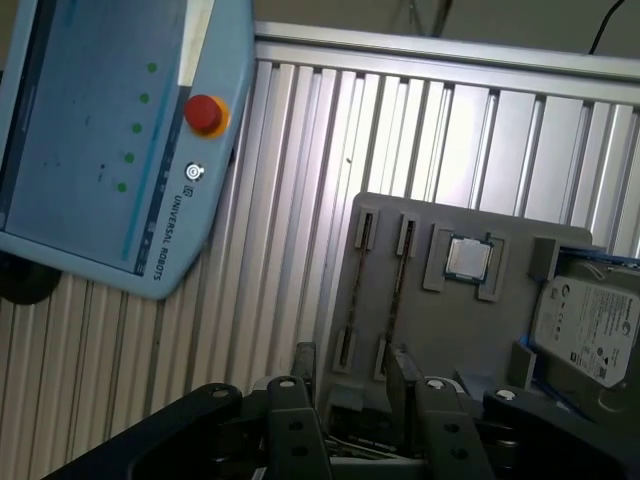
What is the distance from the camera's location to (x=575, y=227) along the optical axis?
33.6 cm

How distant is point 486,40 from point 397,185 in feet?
0.486

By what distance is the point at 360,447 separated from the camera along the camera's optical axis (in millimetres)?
290

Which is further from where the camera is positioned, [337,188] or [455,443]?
[337,188]

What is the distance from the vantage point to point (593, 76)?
0.331 m

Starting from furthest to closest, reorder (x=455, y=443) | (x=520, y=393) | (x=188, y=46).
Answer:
1. (x=188, y=46)
2. (x=520, y=393)
3. (x=455, y=443)

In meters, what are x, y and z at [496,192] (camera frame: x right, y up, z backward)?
(0.154, 0.046, -0.345)

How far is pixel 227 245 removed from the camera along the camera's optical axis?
0.379 metres

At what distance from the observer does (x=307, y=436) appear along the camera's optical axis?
0.084 m

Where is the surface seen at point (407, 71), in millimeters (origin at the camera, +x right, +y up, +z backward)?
(77, 154, -349)

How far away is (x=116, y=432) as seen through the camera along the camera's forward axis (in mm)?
408

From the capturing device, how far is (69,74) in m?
0.355

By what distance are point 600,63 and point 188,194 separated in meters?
0.366

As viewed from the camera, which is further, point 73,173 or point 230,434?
point 73,173

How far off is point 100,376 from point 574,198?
48.3 centimetres

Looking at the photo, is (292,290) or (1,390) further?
(1,390)

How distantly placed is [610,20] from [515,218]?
0.606 feet

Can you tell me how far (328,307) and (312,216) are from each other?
8.6cm

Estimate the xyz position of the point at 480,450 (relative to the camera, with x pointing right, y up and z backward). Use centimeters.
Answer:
(3.2, -4.2, -7.9)

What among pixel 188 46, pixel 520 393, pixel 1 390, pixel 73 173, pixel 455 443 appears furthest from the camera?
pixel 1 390

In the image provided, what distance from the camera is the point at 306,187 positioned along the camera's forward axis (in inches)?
14.35

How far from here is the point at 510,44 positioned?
0.342 metres

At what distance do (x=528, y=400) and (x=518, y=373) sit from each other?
0.826 feet
